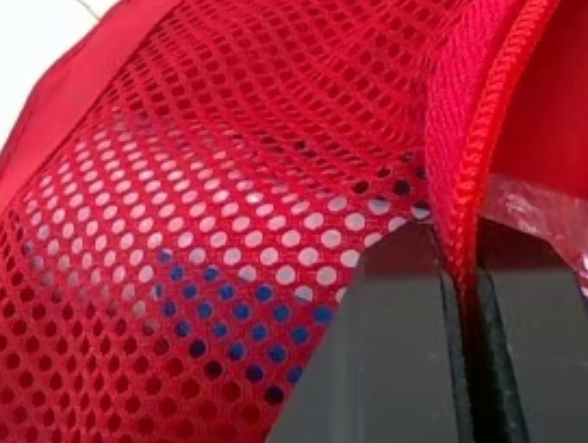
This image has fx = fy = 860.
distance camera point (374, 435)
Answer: Approx. 62 millimeters
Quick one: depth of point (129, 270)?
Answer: Approx. 115 millimeters
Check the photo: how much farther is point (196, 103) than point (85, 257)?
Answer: Approx. 21 millimeters
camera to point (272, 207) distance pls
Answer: Approx. 116 millimeters
